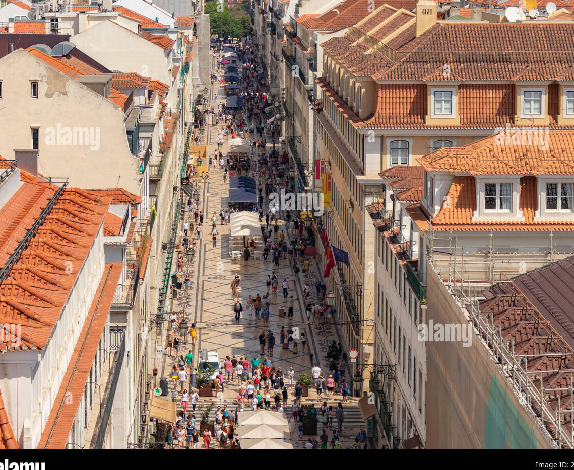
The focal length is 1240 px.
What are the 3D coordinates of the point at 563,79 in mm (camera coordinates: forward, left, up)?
(46071, -10265, 5787)

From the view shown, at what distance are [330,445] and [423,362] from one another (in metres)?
10.7

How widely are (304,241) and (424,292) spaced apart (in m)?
40.7

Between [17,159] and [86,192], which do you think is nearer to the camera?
[86,192]

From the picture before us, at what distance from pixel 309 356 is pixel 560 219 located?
68.0ft

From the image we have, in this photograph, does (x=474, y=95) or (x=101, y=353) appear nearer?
(x=101, y=353)

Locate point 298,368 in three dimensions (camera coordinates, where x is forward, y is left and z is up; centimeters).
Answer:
(5223, -47, -561)

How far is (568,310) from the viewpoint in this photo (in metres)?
23.7

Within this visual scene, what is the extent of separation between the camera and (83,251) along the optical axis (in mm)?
25300

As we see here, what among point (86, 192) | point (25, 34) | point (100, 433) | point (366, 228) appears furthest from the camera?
point (25, 34)

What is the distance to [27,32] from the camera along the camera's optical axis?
6984 centimetres

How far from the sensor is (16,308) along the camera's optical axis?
62.1 ft

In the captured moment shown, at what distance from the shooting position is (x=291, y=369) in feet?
168

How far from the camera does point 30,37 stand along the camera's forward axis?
61558mm

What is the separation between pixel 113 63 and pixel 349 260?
823 inches

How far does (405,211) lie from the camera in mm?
37126

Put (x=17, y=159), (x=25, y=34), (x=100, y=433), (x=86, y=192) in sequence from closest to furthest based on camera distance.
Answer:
(x=100, y=433) < (x=86, y=192) < (x=17, y=159) < (x=25, y=34)

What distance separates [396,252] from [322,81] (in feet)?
104

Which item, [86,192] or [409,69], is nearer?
[86,192]

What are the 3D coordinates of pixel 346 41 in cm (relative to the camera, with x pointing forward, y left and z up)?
(6491, -310, 1012)

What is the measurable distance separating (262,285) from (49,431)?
4671 centimetres

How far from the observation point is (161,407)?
1785 inches

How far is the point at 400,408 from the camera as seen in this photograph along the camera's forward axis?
39015mm
